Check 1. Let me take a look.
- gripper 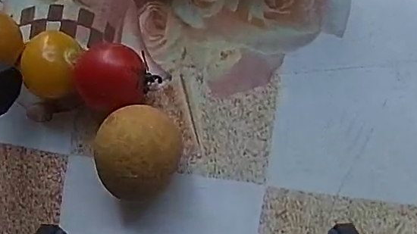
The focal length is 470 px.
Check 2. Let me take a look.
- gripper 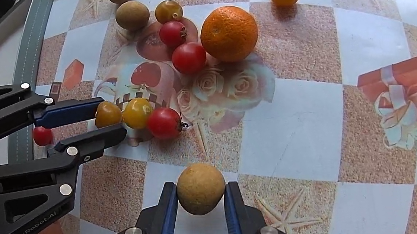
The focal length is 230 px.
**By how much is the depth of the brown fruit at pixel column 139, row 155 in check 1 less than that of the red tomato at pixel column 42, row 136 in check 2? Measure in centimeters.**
6cm

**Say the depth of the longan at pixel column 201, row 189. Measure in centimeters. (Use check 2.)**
11cm

